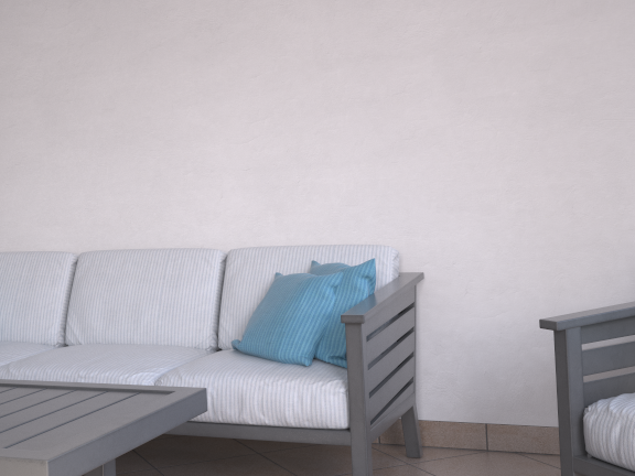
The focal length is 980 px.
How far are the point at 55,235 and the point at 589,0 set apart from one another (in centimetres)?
236

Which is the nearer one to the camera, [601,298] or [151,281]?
[601,298]

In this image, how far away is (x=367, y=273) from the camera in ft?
10.6

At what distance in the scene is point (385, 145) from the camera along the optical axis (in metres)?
3.71

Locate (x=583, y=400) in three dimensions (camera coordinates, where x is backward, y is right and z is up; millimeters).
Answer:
(-2671, 692, -422)

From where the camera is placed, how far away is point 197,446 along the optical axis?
3.81 meters

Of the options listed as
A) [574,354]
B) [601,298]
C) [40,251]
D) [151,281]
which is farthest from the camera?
[40,251]

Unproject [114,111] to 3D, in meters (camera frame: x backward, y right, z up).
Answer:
(-4.08, -0.86, 0.54)

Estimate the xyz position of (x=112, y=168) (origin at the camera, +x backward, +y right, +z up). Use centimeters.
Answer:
(-409, -87, 30)

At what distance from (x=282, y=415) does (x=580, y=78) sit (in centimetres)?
157

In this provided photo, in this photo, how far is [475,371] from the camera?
3.65 meters

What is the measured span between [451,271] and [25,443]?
6.61 ft

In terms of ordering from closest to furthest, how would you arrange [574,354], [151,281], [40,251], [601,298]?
1. [574,354]
2. [601,298]
3. [151,281]
4. [40,251]

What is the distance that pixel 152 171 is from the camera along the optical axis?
4.03m

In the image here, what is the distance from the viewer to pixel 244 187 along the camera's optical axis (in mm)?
3906

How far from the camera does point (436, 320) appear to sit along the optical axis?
12.1ft

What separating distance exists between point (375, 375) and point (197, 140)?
1.38m

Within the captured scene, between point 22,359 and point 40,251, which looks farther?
point 40,251

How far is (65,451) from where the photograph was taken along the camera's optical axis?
190 cm

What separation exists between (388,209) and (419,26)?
69 cm

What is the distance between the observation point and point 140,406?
233 centimetres

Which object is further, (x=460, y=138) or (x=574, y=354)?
(x=460, y=138)

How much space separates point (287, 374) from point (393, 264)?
2.19 ft
